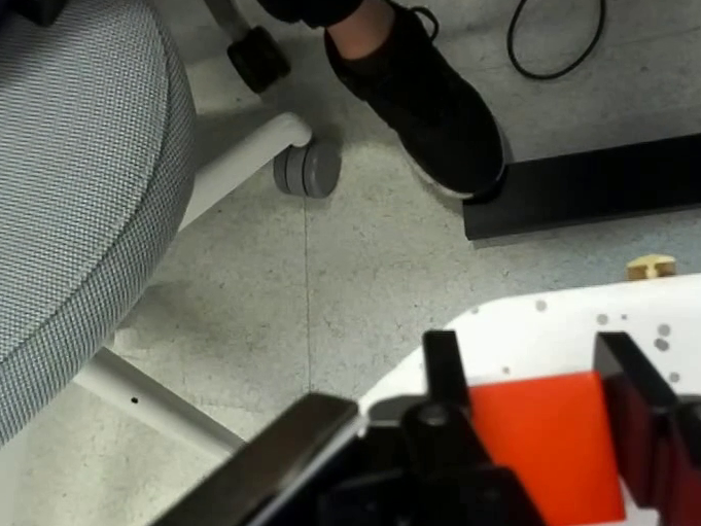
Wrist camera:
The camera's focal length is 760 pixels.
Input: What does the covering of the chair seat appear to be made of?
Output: Woven grey fabric
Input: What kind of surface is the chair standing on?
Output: A pale, speckled floor
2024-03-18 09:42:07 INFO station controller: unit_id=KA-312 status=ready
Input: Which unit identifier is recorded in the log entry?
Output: The recorded unit identifier is KA-312.
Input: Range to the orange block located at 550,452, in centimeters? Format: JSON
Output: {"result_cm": 15.1}
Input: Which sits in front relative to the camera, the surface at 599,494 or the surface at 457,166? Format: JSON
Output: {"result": "surface at 599,494"}
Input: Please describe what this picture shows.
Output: The picture shows a gripper with dark jaws around a red-orange block near a white surface with grey spots, with a grey chair and a person's foot in a black shoe on the floor beyond.
